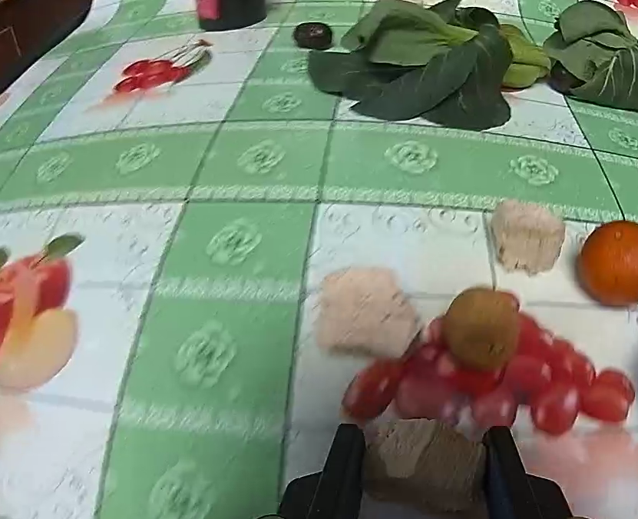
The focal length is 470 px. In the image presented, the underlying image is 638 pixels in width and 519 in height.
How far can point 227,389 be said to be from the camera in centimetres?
14.4

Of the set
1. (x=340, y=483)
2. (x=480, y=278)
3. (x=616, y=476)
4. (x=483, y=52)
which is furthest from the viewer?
(x=483, y=52)

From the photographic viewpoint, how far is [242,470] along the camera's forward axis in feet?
0.415

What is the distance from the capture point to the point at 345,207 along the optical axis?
0.633 feet

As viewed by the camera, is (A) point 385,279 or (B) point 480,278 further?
(B) point 480,278

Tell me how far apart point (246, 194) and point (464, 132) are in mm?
111

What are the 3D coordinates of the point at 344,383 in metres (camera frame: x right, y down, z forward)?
(0.007, 0.038, 0.142)

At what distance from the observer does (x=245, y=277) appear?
17.3cm

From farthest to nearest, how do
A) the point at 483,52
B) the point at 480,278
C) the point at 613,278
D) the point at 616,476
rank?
the point at 483,52
the point at 480,278
the point at 613,278
the point at 616,476

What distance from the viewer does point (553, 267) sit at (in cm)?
16.6

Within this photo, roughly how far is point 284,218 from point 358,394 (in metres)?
0.082

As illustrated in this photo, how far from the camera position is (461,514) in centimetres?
11.2

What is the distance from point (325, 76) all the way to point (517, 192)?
0.131m

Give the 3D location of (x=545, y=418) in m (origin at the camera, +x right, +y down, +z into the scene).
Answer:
(0.069, 0.048, 0.127)

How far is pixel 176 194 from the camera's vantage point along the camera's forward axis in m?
0.208

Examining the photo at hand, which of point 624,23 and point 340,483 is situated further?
point 624,23

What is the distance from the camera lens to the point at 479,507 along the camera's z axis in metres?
0.112

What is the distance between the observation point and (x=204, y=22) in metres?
0.342

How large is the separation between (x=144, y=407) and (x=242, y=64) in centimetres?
23.0

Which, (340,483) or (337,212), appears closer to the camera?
(340,483)

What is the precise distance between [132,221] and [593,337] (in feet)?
0.633

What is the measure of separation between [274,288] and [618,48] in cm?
26.5

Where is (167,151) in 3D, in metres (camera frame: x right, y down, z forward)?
(-0.079, -0.056, 0.231)
